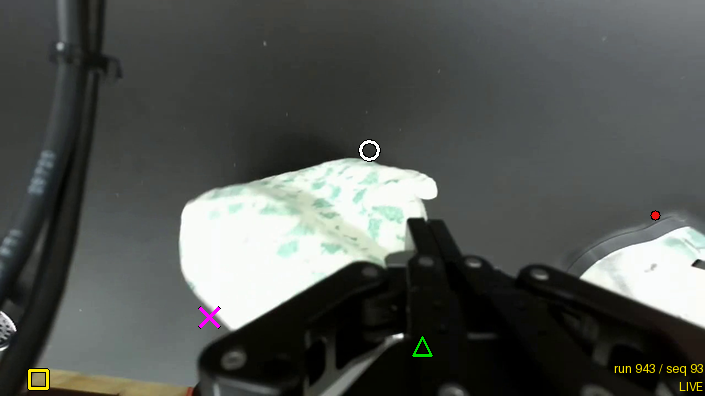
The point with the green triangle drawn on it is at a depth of 8.3 centimetres.
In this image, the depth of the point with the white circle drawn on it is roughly 37.8 centimetres.
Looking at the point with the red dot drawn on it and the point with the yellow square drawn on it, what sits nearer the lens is the point with the red dot drawn on it.
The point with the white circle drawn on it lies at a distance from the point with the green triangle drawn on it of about 30.5 centimetres.
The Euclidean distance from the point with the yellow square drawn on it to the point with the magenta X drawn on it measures 174.3 centimetres.
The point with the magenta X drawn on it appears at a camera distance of 49.3 centimetres.
